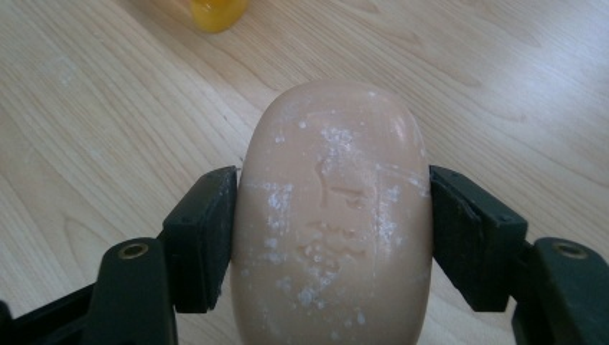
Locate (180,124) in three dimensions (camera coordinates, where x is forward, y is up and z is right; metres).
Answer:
(0.177, 0.027, -0.070)

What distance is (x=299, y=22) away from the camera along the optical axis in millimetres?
207

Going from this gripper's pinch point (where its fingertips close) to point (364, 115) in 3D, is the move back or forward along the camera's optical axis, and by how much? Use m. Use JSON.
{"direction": "back", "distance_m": 0.028}

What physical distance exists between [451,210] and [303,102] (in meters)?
0.048

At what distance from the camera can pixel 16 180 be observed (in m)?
0.162

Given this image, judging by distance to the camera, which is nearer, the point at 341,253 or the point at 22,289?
the point at 341,253

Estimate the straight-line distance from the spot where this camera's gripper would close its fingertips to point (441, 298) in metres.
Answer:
0.089

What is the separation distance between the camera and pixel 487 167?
0.577 ft

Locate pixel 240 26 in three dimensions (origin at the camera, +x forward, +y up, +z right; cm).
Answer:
(20.3, 9.5, -4.1)

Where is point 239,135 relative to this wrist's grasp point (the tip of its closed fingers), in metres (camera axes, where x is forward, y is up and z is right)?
(0.064, 0.027, -0.045)

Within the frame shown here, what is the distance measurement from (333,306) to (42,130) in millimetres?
192

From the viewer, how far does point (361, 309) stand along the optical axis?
69 mm

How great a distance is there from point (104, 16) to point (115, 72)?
4.6 centimetres

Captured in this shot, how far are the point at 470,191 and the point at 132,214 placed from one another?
15.3 centimetres

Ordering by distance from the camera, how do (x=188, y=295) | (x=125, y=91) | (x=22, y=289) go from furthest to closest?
(x=125, y=91) → (x=22, y=289) → (x=188, y=295)

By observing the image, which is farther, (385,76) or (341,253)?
(385,76)

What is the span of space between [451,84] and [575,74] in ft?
0.277

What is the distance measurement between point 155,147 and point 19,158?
71 mm

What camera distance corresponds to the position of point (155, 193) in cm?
16.3

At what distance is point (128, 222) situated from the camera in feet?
0.517

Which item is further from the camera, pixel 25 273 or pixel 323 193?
pixel 25 273

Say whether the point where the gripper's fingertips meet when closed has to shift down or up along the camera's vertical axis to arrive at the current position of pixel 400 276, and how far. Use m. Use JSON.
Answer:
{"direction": "down", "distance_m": 0.018}

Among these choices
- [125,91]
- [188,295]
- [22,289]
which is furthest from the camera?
[125,91]

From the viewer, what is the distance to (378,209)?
0.246 ft

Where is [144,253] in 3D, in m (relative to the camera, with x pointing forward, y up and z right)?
(0.063, -0.017, -0.032)

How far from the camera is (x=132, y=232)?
6.14 inches

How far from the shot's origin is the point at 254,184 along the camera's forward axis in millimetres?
81
